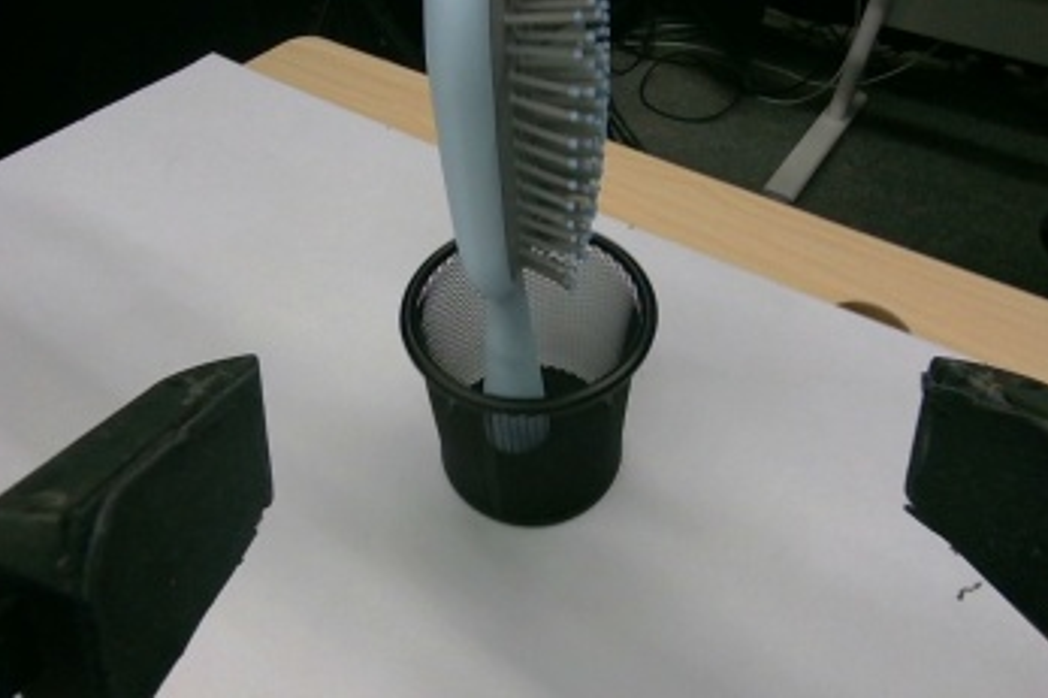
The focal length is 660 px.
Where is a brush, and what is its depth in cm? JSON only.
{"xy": [517, 25], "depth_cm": 15.7}
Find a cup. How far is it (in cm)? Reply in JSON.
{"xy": [530, 487], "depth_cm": 25.5}
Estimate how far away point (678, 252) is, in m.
0.39
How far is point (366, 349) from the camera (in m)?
0.34
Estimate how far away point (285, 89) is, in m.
0.51
